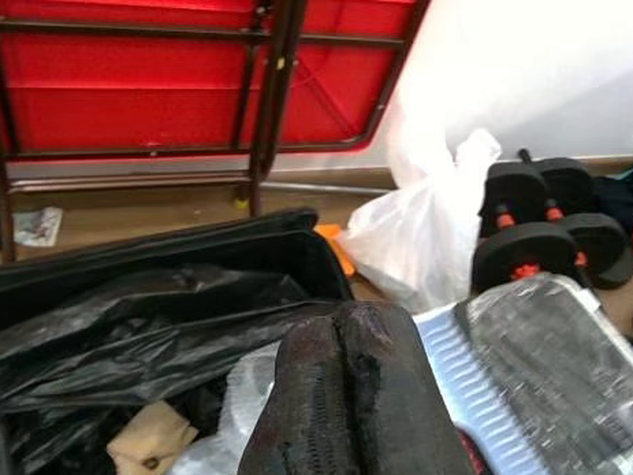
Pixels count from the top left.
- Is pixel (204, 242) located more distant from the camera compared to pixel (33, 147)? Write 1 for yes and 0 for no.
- 0
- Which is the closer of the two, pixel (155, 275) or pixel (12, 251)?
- Pixel (155, 275).
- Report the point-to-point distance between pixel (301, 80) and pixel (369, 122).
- 168 mm.
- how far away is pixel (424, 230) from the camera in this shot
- 997 mm.
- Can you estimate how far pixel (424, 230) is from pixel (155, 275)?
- 532 mm.
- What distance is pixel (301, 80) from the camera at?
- 874 mm.
